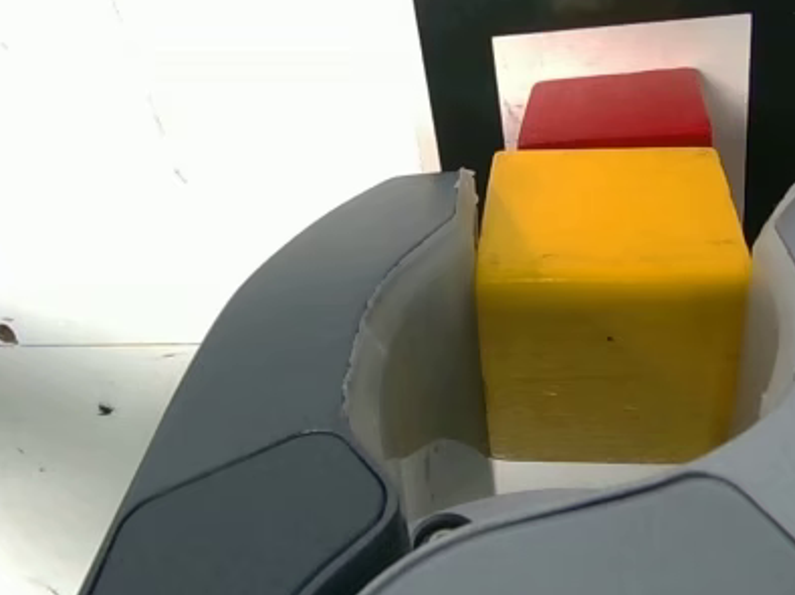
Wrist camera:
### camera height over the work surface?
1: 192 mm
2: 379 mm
1

